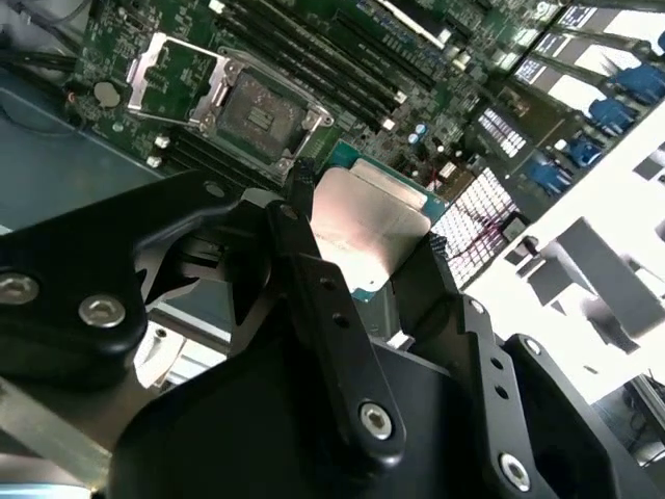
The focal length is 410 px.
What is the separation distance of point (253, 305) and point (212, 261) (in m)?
0.015

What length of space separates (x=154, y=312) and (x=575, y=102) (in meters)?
0.350

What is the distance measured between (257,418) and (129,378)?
0.022 m

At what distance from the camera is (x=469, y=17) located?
0.292 meters

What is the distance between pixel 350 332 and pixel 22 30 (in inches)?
15.68

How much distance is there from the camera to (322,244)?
14.5 centimetres

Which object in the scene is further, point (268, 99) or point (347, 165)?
point (268, 99)

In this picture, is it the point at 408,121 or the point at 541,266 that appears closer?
the point at 408,121

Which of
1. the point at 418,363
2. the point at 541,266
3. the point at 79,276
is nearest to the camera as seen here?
the point at 79,276

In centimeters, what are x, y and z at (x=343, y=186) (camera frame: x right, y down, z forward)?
(0.4, -2.0, 13.6)

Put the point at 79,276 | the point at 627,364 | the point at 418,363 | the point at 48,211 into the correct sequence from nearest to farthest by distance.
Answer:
the point at 79,276 → the point at 418,363 → the point at 48,211 → the point at 627,364

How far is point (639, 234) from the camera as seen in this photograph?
393 millimetres

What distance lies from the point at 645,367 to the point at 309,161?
558 mm

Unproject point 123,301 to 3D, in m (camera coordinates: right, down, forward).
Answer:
(-0.033, 0.009, 0.066)

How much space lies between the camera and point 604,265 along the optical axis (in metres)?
0.343

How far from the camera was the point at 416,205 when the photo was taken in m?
0.140

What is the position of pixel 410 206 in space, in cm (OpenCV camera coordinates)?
(2.7, -1.4, 14.0)

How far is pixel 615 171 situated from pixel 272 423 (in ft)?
0.673

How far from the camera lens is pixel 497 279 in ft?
0.757

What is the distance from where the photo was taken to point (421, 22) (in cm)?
23.4

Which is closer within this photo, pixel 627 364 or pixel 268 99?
pixel 268 99

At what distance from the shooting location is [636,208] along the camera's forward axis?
1.246ft

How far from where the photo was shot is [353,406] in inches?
2.43
